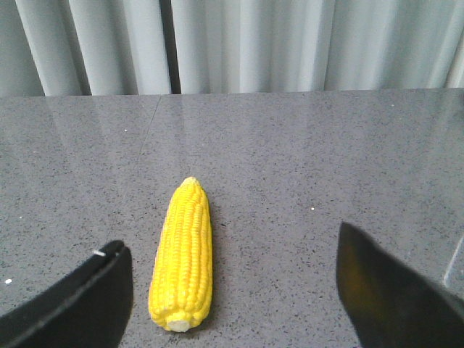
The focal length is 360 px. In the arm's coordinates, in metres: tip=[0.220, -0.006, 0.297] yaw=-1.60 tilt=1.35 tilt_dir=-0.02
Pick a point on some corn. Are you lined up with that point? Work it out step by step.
Corn: pixel (185, 254)
Where the gripper would land if lowered straight down: below the picture
Error right in the picture: about -0.050 m
Error up in the picture: about 0.132 m
Picture right, in the arm's axes = (cos(yaw), sin(yaw)) = (cos(-1.60), sin(-1.60)) = (-0.029, -1.000)
Picture up, in the arm's axes = (-sin(yaw), cos(yaw)) = (1.000, -0.029)
Move = error right * picture right + error up * picture up = -0.050 * (-0.029, -1.000) + 0.132 * (1.000, -0.029) = (0.133, 0.046) m
New position = tip + move = (0.220, -0.006) + (0.133, 0.046) = (0.353, 0.040) m
Distance to move = sqrt(0.133^2 + 0.046^2) = 0.141 m
Lined up (within 0.02 m)? 0.141 >= 0.02, so no
